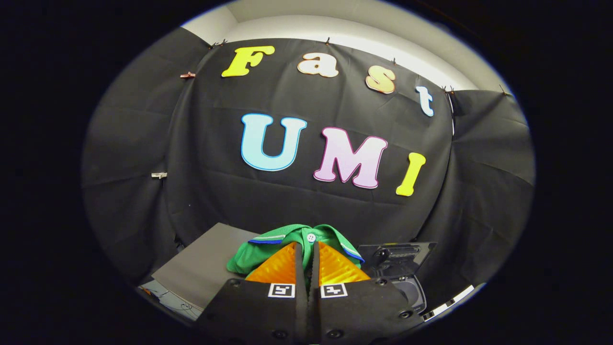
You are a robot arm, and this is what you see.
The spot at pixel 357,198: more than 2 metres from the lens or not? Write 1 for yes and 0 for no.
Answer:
0
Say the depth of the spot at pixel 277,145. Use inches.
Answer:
Looks like 28.4 inches.
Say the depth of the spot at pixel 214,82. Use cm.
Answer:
Looks like 59.6 centimetres.
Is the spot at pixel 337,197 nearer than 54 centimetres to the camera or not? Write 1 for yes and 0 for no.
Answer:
0
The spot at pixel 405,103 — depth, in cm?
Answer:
It's about 71.4 centimetres away.
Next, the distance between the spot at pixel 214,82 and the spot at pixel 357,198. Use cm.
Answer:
114.5 centimetres or so.
